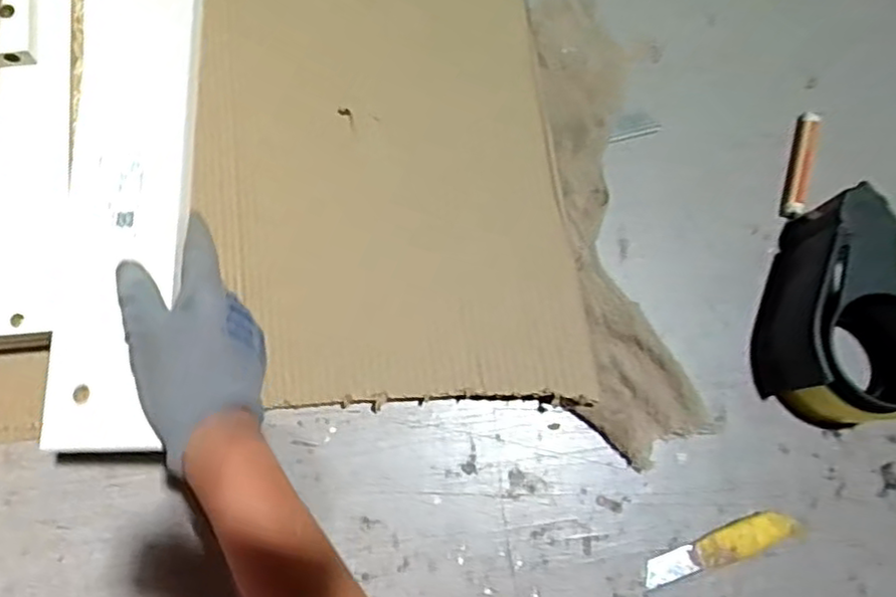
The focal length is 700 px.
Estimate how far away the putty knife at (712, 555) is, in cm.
48.5
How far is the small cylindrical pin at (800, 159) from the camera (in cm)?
55.3
